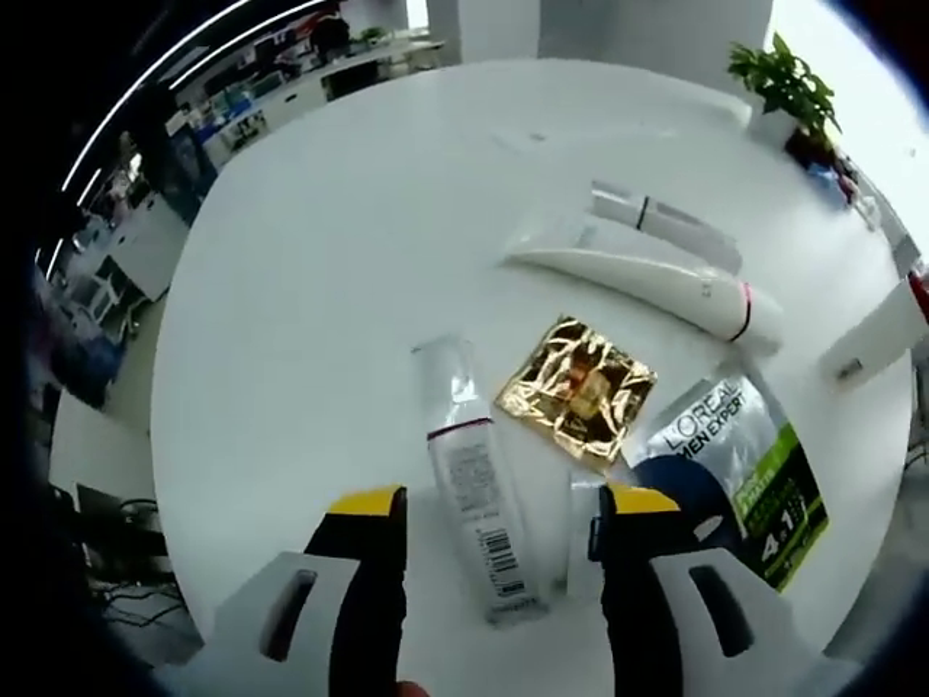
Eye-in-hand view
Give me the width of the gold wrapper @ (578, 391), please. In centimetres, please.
6 centimetres
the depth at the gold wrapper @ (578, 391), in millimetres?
147 millimetres
